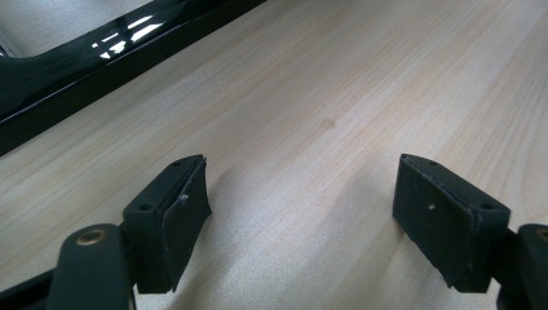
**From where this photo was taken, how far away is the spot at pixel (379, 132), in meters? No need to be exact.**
Approximately 0.12 m

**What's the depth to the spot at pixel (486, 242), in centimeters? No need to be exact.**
Approximately 6 cm

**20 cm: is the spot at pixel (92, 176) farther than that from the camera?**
Nope

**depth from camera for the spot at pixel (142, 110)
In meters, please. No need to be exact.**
Approximately 0.13 m

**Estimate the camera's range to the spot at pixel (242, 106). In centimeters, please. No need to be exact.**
Approximately 13 cm

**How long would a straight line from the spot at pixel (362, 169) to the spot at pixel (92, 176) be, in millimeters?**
Approximately 109 mm

